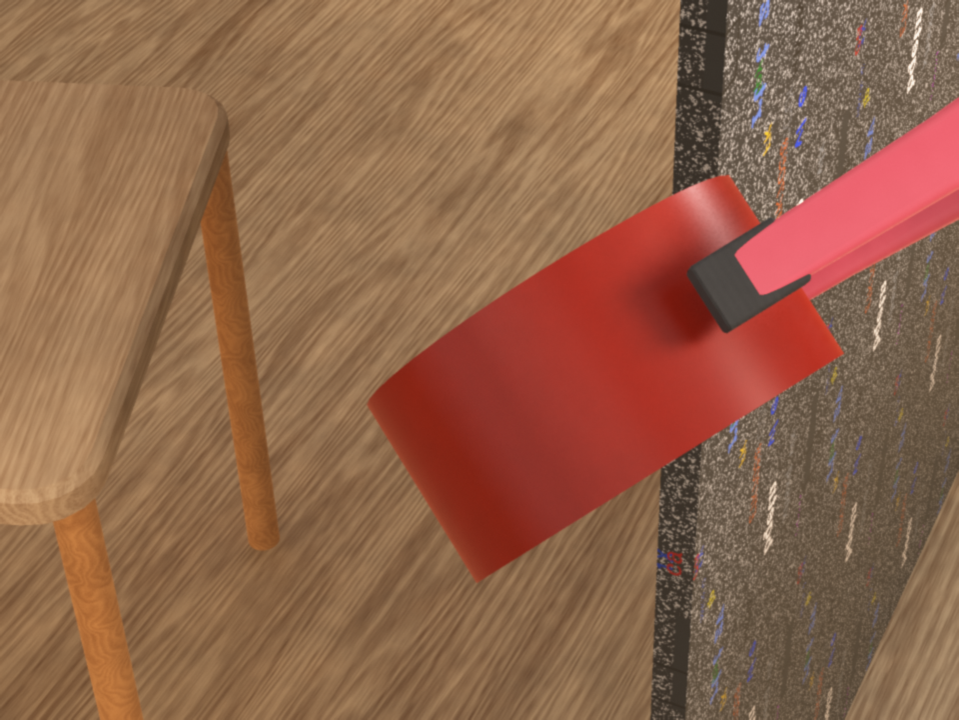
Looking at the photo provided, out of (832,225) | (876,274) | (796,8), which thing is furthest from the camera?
(876,274)

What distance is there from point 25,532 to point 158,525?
119mm

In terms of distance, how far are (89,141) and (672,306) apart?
1.10 metres

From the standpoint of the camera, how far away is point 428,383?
17.07 inches

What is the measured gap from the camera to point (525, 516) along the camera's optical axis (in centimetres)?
42.8

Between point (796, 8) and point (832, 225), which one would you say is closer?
point (832, 225)

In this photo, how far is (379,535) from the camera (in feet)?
5.89

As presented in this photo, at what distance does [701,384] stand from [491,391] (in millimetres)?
44

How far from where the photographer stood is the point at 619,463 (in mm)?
418

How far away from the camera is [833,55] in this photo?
978mm

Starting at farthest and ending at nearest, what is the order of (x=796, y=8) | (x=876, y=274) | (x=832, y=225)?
(x=876, y=274)
(x=796, y=8)
(x=832, y=225)

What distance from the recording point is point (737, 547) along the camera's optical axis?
3.575 feet

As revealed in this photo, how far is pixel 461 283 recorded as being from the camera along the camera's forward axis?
81.09 inches

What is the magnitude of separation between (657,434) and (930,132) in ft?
0.27

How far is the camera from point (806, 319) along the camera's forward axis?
444 mm

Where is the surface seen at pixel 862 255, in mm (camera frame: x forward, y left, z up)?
(526, -100, 27)

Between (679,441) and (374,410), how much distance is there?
0.256ft

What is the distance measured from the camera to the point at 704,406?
41.9cm

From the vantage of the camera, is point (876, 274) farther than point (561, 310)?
Yes

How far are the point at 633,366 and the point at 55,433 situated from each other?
0.86 metres

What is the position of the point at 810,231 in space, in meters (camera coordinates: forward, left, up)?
(0.413, -0.068, 0.026)

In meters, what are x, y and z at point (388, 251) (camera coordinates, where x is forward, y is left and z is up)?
(2.103, 0.095, 0.113)

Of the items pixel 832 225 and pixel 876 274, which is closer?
pixel 832 225
